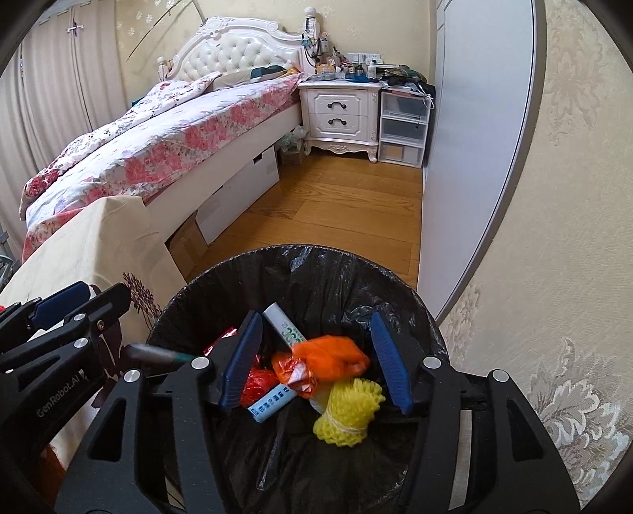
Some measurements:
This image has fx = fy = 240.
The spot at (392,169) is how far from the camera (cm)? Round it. approximately 153 centimetres
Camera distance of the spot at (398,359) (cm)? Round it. approximately 8 centimetres
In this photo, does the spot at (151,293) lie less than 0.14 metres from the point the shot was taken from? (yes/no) no
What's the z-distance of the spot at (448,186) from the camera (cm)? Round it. approximately 63 centimetres
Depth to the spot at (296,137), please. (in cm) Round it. approximately 147 centimetres
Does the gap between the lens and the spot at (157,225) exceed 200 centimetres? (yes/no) no
